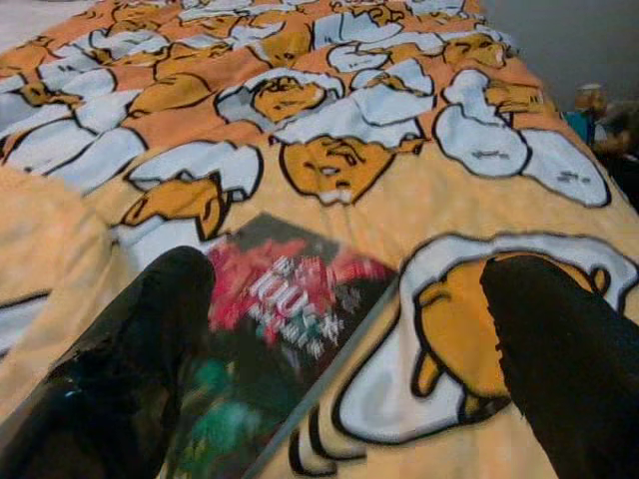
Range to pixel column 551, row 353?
7.5 cm.

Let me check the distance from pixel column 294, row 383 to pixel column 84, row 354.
19.8 cm.

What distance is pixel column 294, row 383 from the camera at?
24.5 cm.

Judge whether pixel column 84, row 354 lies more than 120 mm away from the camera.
No.

